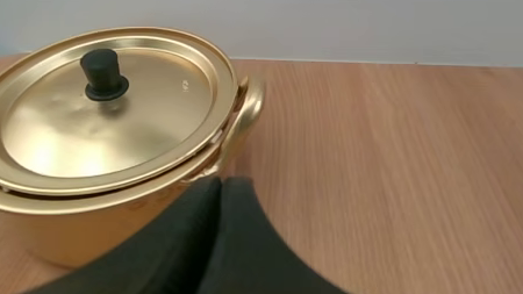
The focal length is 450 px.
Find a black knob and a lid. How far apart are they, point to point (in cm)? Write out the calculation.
Black knob: at (108, 85), depth ≈ 27.5 cm
Lid: at (100, 110), depth ≈ 26.9 cm
Difference across the image ≈ 1.5 cm
Depth difference = 27.5 - 26.9 = 0.6 cm
Total distance = sqrt(difference across the image^2 + depth difference^2) = sqrt(1.5^2 + 0.6^2) = 1.6 cm
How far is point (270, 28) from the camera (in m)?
0.479
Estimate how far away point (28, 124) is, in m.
0.263
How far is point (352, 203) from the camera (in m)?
0.311
